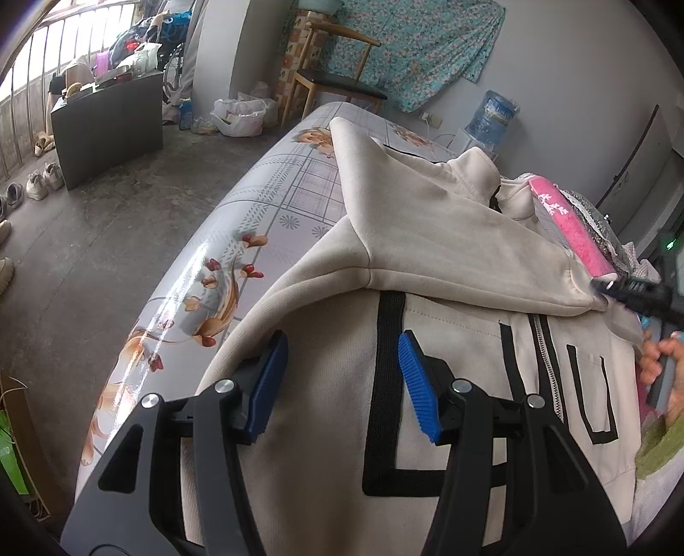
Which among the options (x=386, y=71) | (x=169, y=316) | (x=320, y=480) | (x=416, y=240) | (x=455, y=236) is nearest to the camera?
(x=320, y=480)

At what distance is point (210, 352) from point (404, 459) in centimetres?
10.4

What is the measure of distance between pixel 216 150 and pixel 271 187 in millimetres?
1174

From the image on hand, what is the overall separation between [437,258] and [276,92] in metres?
1.773

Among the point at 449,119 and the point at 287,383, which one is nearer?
the point at 287,383

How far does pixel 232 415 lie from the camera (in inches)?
2.50

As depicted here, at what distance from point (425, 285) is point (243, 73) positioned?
163.1 cm

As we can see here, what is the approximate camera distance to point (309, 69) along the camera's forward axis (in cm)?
110.6

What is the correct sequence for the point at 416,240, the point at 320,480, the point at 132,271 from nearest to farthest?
1. the point at 320,480
2. the point at 416,240
3. the point at 132,271

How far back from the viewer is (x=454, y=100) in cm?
146.6

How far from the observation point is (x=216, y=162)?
1022 millimetres

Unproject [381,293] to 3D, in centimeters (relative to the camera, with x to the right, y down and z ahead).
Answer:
(2.3, 1.2, 15.6)

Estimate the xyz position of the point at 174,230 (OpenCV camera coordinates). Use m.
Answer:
(-0.559, -0.139, 0.733)

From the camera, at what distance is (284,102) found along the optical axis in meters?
1.366

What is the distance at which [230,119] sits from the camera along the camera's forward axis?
1135 mm

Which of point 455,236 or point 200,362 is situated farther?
point 455,236

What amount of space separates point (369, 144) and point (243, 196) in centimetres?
13.4

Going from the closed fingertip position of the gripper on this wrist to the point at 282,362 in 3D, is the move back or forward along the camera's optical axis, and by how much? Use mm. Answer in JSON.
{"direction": "back", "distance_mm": 30}

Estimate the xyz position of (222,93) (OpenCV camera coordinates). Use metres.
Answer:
(-0.689, -1.014, 1.118)

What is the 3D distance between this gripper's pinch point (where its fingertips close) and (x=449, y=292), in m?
0.083

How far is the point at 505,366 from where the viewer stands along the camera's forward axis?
0.148 meters

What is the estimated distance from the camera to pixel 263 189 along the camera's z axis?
0.666ft

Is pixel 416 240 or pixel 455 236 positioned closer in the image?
pixel 416 240

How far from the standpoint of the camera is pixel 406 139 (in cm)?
44.4

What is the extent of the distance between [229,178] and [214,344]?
1.051m

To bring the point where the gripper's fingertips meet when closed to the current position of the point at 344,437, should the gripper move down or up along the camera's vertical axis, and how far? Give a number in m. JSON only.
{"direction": "down", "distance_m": 0.038}

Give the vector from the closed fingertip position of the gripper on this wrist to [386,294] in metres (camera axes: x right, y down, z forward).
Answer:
(0.026, -0.022, 0.025)
